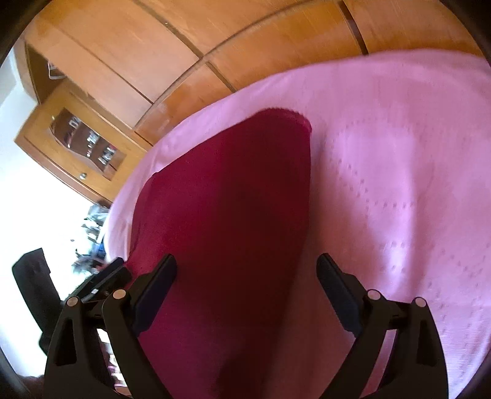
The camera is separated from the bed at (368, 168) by 4.9 inches.
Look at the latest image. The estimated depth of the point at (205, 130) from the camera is 15.3 inches.
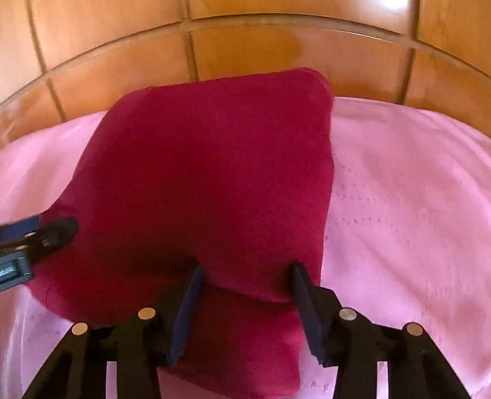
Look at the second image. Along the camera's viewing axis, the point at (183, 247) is 4.8 inches out.
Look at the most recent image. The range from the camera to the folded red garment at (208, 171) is 5.5 inches.
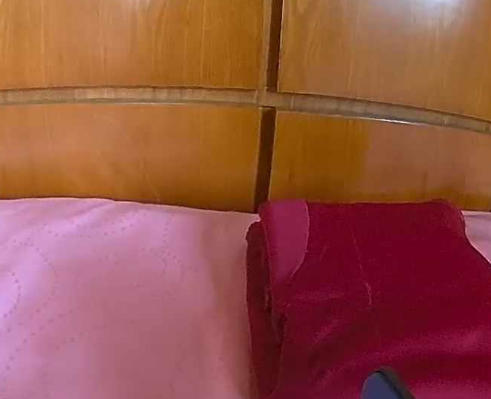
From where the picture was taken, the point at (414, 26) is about 21.8 inches away.
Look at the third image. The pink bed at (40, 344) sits 12.7 inches from the camera.
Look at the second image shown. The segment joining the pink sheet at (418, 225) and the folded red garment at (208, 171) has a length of 6.1 inches.
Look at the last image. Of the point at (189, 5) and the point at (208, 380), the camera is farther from the point at (189, 5).
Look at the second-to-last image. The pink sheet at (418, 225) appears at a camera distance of 5.6 inches.
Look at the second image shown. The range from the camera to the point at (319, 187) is 5.5 inches.
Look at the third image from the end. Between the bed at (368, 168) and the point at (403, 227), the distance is 2.1 inches.
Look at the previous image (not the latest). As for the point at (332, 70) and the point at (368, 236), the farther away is the point at (332, 70).
